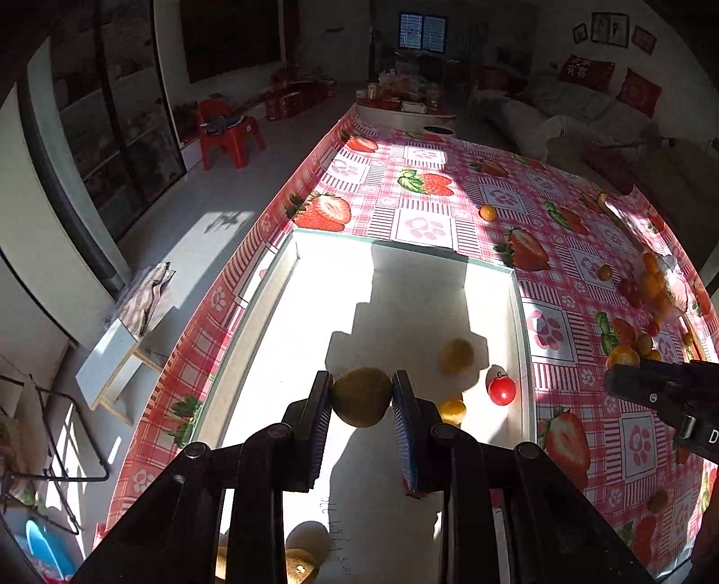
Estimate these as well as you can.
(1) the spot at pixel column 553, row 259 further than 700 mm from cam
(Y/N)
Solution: N
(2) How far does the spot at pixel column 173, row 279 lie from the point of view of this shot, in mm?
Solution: 998 mm
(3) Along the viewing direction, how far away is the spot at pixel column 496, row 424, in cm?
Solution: 17.2 cm
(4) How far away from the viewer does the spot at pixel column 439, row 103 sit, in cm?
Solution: 151.6 cm
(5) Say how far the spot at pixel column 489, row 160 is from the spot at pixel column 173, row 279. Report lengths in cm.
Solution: 121.3 cm
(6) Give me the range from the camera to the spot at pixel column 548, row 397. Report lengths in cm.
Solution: 18.5 cm
